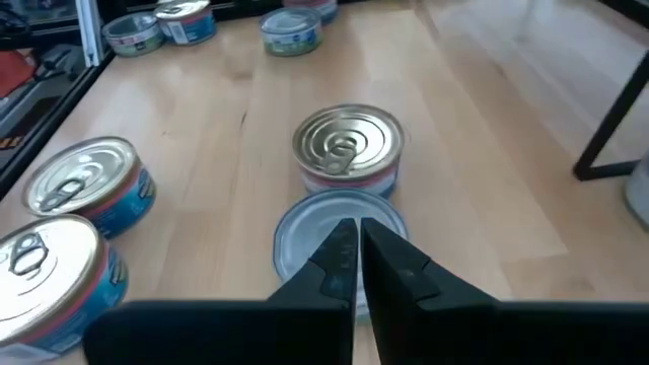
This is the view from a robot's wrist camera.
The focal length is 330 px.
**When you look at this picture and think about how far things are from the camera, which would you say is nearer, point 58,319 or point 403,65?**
point 58,319

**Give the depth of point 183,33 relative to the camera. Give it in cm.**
approximately 49.7 cm

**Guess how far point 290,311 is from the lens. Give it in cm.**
approximately 3.6 cm

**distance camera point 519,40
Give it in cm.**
approximately 41.3 cm

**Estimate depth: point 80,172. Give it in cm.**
approximately 26.3 cm

